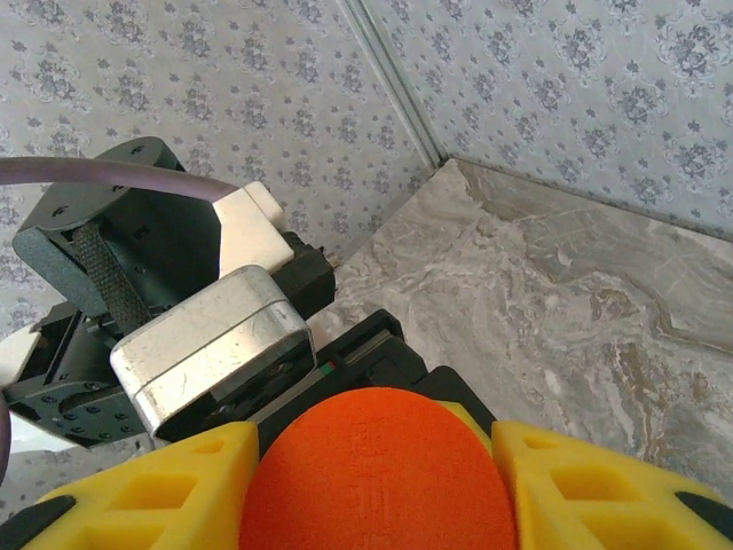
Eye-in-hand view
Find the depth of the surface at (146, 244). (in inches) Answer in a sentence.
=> The surface at (146, 244) has a depth from the camera of 6.7 inches.
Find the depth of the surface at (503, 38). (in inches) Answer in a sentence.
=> The surface at (503, 38) has a depth from the camera of 21.9 inches.
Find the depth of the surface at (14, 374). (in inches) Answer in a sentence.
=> The surface at (14, 374) has a depth from the camera of 8.9 inches.
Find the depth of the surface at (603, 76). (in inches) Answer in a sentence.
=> The surface at (603, 76) has a depth from the camera of 19.2 inches.
